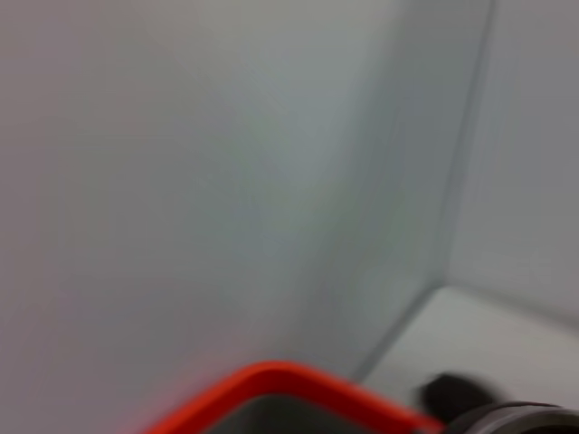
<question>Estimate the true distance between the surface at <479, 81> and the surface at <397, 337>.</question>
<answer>Approx. 36.8 cm</answer>
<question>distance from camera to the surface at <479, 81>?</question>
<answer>Approx. 74.9 cm</answer>
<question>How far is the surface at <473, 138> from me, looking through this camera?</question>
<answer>Approx. 78.0 cm</answer>
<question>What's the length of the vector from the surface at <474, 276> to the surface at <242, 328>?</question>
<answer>Approx. 53.1 cm</answer>
